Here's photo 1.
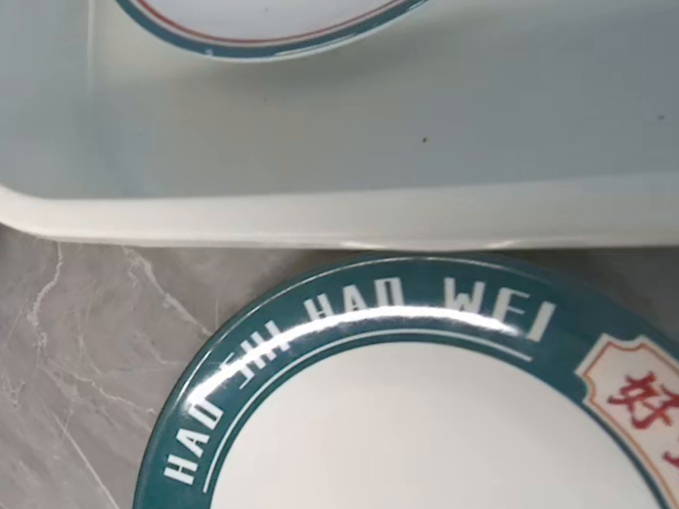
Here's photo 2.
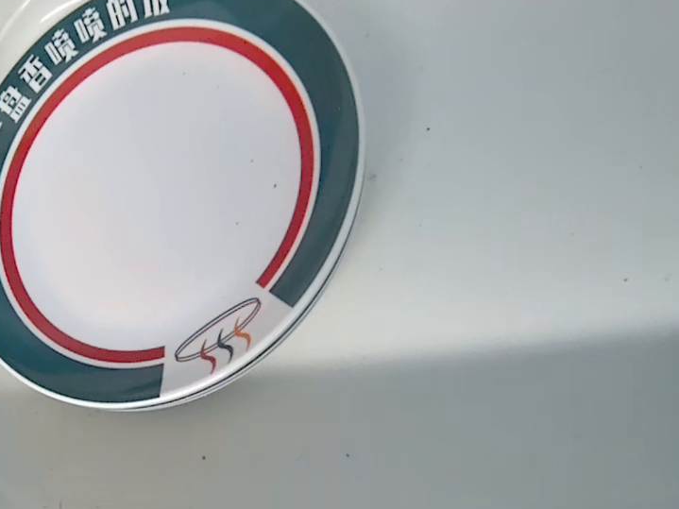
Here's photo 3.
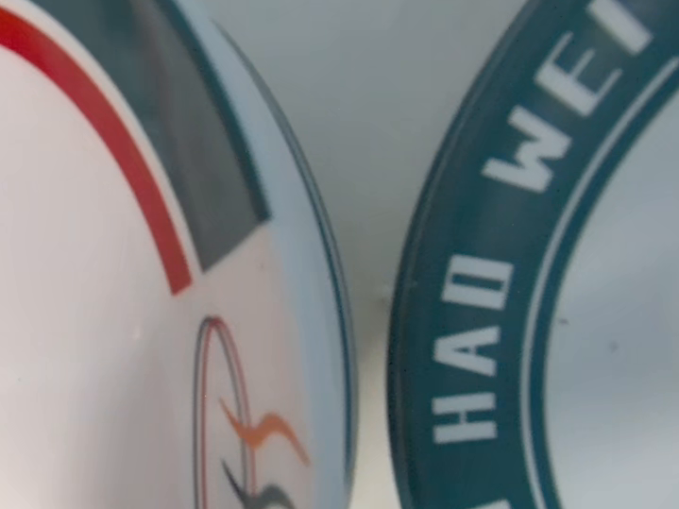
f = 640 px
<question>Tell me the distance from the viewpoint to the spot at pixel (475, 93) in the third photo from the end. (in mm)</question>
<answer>230 millimetres</answer>
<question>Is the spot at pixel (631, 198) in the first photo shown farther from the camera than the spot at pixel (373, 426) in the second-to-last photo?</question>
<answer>no</answer>
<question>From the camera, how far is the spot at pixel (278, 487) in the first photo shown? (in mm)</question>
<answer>218 millimetres</answer>
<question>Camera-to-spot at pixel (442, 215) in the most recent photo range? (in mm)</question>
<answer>116 millimetres</answer>
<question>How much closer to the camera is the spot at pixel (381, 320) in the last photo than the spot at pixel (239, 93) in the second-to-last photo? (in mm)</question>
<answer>153 millimetres</answer>
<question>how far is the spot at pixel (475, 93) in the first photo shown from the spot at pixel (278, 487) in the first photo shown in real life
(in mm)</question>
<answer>136 millimetres</answer>
